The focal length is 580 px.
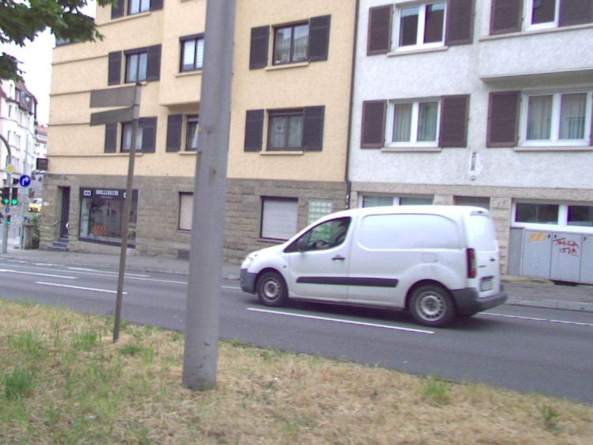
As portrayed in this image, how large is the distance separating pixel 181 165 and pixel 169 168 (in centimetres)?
67

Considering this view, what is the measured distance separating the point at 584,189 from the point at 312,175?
7.70 meters

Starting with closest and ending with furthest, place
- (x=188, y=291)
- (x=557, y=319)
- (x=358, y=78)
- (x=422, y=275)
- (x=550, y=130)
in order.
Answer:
(x=557, y=319)
(x=422, y=275)
(x=188, y=291)
(x=550, y=130)
(x=358, y=78)

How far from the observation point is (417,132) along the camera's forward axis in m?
18.6

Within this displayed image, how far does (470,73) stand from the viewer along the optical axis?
58.0 ft

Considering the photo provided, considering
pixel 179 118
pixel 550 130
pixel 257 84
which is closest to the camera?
pixel 550 130

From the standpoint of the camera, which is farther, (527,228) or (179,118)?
(179,118)

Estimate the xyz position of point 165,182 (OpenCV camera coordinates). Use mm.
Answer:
(-5363, -1580, 23212)

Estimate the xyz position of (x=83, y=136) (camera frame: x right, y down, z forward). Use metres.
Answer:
(-10.07, -3.98, 25.98)

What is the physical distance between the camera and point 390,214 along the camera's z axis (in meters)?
9.33

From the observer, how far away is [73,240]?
26.1 meters

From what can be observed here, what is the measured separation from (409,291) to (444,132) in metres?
9.96

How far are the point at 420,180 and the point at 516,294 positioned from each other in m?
10.2

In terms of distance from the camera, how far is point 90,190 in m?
25.8

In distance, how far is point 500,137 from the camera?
1725cm

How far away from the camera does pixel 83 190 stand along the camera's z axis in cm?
2573

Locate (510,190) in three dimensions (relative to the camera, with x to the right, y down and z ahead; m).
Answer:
(5.70, -0.87, 17.11)

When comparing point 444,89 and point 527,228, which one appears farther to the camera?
point 444,89

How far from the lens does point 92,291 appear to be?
11.4 metres

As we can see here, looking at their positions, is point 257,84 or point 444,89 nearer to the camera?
point 444,89

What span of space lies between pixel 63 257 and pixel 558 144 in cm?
1834

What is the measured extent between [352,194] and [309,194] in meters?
1.53

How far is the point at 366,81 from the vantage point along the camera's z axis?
19.1 metres
